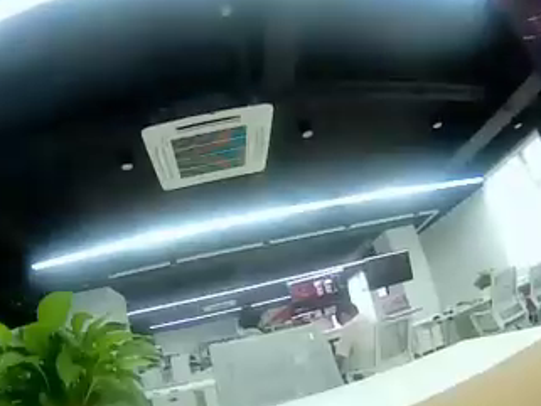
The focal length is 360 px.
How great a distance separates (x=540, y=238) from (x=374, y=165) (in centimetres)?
264.9

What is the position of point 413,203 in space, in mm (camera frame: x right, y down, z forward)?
(2296, -71, 5390)

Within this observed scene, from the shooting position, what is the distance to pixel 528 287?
3305 millimetres

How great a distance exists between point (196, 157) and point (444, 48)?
2.288 metres

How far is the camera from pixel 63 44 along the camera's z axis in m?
1.646

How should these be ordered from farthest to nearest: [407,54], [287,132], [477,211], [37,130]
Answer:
[477,211] → [287,132] → [407,54] → [37,130]

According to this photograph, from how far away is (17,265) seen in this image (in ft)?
11.117

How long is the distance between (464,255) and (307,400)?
5370 millimetres

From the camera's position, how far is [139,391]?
0.533 m

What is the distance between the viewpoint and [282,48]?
2254 millimetres

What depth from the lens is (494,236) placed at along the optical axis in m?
4.697

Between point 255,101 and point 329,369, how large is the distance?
2.032 meters

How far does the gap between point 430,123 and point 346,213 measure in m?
2.002

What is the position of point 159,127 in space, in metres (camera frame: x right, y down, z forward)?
(-0.739, -0.537, 2.307)

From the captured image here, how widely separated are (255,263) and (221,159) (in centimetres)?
285.0

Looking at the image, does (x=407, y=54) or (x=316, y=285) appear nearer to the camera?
(x=407, y=54)

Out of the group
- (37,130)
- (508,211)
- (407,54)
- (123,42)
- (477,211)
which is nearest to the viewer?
(123,42)

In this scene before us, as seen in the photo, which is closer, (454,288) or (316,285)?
(316,285)

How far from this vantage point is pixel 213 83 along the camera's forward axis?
7.748ft

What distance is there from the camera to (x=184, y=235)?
13.380ft

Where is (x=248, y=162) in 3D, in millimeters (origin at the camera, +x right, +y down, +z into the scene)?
(-184, -352, 3059)

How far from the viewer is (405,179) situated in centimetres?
468.3

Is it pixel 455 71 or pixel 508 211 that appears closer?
pixel 455 71
